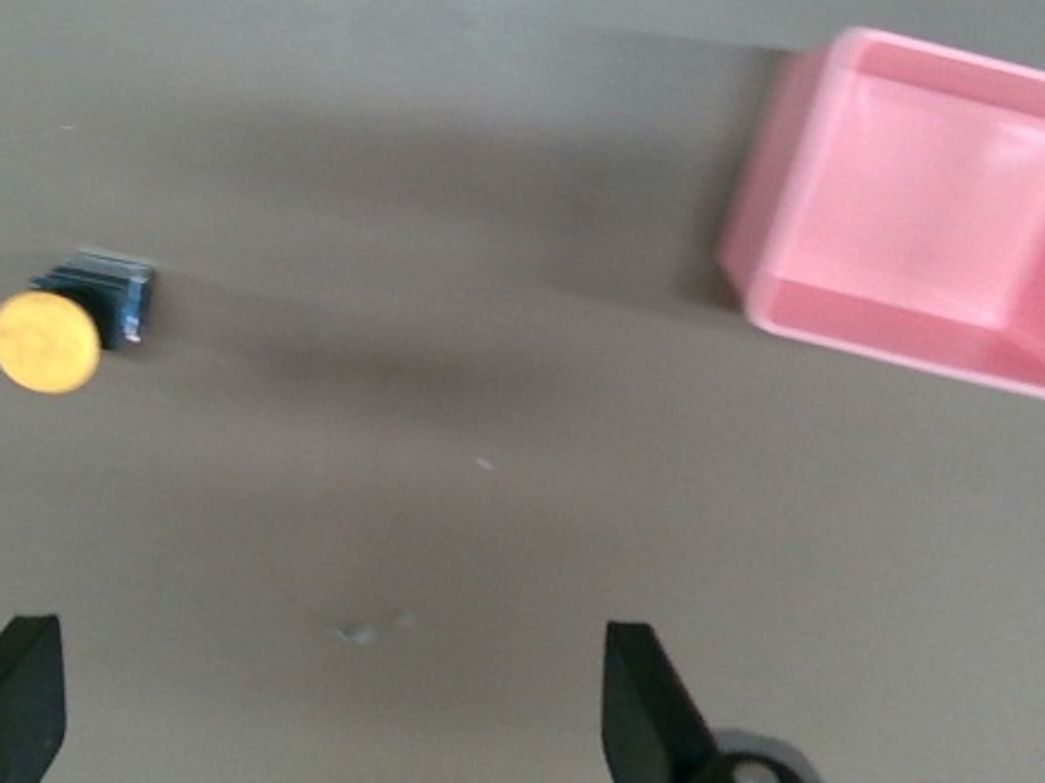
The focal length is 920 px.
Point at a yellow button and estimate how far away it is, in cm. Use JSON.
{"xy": [46, 343], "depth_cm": 33.9}
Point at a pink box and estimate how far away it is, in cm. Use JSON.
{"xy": [946, 213], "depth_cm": 39.2}
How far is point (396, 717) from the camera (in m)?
0.472
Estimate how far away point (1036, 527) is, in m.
0.435
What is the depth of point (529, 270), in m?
0.406
